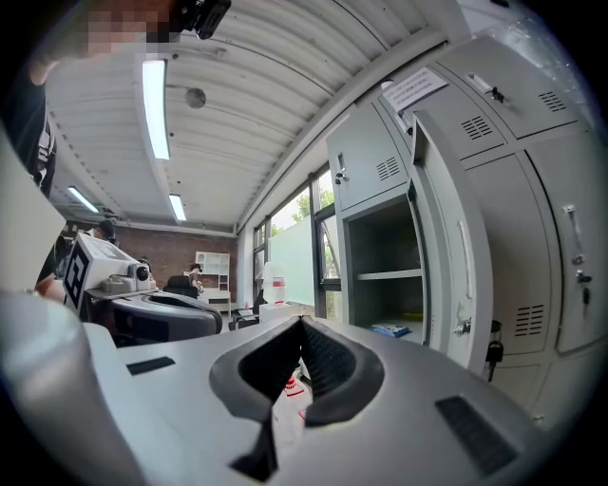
**the surface at <185, 245> or the surface at <416, 140> nearer to camera
Options: the surface at <416, 140> | the surface at <185, 245>**
the surface at <416, 140>

**Depth of the surface at <303, 195> from the viewer?
Options: 2.19 metres | 5.21 metres | 1.42 metres | 3.38 metres**
2.19 metres

**Please report the distance between the lens and the surface at <427, 318>.
Options: 0.13 metres | 0.26 metres | 0.07 metres | 0.50 metres**
0.26 metres

**does the camera sit more than 0.3 metres from the surface at <420, 325>
Options: No | Yes**
Yes

**Identify the one closer to the camera: the surface at <223, 230> or the surface at <260, 298>.
Options: the surface at <223, 230> | the surface at <260, 298>**
the surface at <260, 298>

**How long would a straight line from the surface at <260, 298> to the surface at <185, 245> be?
Options: 3.25 metres | 6.01 metres | 1.76 metres**
3.25 metres

